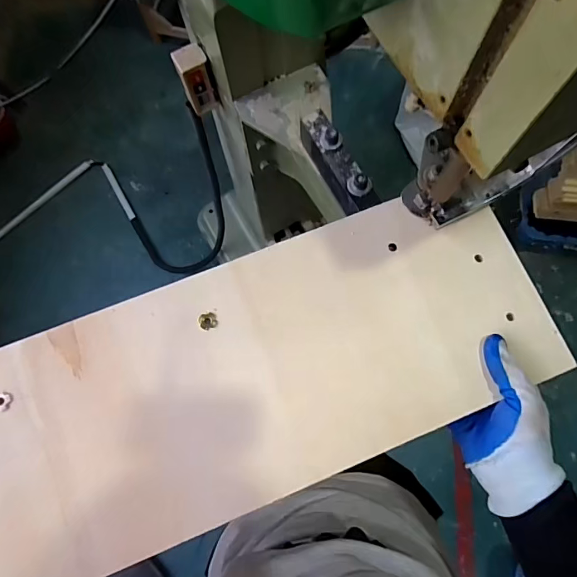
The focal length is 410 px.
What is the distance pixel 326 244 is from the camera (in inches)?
16.38

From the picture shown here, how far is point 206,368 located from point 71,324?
13.8 cm

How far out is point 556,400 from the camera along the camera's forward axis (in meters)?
1.314

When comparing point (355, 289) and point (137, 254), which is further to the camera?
point (137, 254)

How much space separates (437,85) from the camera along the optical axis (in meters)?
0.249

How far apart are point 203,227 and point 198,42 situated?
860 millimetres

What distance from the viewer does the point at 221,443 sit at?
37.5 centimetres

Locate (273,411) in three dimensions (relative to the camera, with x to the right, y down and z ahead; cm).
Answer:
(-1.4, 11.3, 38.0)

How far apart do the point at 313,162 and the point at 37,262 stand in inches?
51.79

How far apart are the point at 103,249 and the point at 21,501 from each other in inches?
51.00

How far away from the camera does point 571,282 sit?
1.416 metres

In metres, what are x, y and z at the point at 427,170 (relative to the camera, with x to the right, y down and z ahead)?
(0.135, -0.114, 0.402)

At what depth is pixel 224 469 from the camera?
1.216 ft

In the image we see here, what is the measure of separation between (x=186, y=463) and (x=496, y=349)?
0.300m

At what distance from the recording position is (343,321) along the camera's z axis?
1.322ft

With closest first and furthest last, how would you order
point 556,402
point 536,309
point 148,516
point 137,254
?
point 148,516 → point 536,309 → point 556,402 → point 137,254

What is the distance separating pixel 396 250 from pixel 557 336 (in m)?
0.174

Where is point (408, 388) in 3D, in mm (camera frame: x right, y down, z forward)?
(114, 95, 393)

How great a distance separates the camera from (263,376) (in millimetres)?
386

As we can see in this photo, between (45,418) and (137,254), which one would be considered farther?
(137,254)

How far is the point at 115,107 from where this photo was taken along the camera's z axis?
1781 millimetres

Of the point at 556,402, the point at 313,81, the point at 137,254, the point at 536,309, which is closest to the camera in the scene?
the point at 536,309
